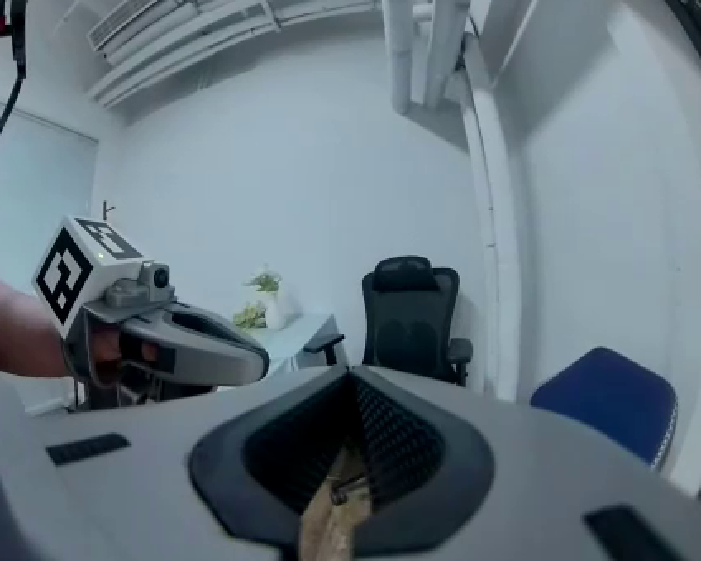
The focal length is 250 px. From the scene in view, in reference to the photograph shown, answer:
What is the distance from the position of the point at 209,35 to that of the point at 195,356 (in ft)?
7.815

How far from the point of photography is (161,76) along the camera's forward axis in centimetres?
143.3

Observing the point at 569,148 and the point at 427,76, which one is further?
the point at 427,76

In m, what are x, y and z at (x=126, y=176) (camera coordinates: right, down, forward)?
(-2.299, -0.992, 1.879)

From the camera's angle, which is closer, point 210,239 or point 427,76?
point 427,76

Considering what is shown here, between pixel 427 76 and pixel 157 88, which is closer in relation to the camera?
pixel 427 76

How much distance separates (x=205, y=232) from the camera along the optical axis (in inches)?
67.90

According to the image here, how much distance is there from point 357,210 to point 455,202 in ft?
1.973

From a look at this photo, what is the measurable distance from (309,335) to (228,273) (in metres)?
0.915

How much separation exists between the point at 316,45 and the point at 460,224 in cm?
175.8

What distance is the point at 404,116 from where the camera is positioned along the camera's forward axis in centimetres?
138.7

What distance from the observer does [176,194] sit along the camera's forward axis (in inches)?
69.27

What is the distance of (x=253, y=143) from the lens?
1592 mm

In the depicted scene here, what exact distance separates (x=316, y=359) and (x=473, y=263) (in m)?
1.038

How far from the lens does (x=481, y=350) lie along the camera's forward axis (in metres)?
1.437

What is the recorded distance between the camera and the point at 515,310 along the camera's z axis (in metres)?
0.874

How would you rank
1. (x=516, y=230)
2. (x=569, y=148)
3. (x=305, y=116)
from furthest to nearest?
1. (x=305, y=116)
2. (x=516, y=230)
3. (x=569, y=148)

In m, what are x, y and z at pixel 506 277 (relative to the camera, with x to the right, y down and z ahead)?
(0.601, -0.001, 0.876)

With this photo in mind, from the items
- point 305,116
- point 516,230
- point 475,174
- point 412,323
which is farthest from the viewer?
point 305,116

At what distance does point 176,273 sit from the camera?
1.817 metres

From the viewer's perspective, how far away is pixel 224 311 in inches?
68.49

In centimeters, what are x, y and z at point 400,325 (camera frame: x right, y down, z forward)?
(26.4, 23.7, 130.1)

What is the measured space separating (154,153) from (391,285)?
2.428 metres
